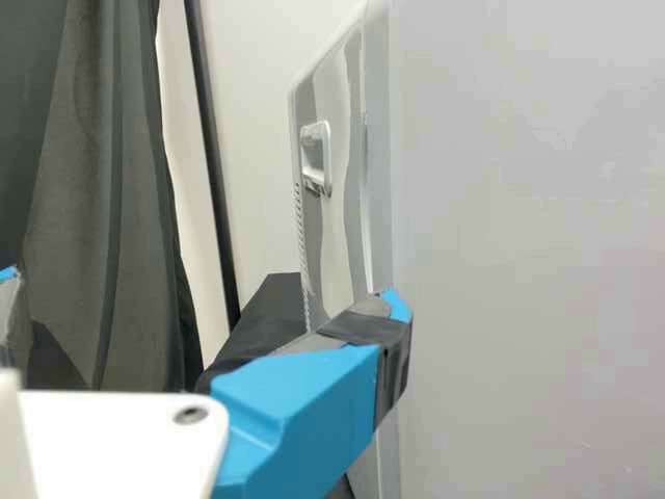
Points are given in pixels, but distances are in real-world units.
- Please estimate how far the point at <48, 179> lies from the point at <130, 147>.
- 10.4 centimeters
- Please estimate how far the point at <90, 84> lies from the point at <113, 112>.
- 3.9 centimeters
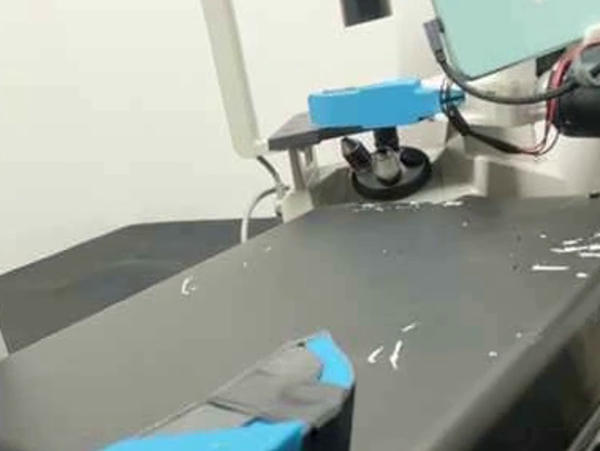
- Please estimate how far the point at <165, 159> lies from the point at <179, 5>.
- 25.5 centimeters
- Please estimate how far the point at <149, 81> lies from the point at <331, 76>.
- 36.7 centimeters
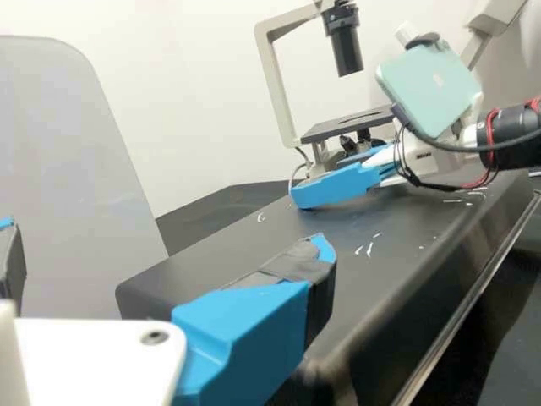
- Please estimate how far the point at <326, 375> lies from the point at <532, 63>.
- 71.7 centimeters
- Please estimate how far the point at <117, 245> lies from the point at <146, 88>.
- 92.7 centimeters
